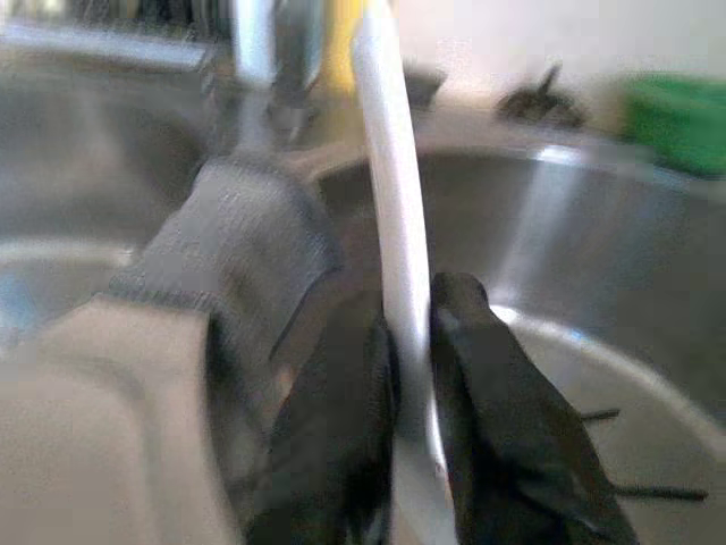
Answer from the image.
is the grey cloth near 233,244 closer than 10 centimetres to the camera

no

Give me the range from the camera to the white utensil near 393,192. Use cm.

8.2 centimetres

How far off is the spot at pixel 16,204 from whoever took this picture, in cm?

40.0 centimetres

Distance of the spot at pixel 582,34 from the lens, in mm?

380 millimetres

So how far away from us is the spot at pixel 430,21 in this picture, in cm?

38.9 centimetres

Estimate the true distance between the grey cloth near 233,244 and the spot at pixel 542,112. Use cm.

29.6 centimetres

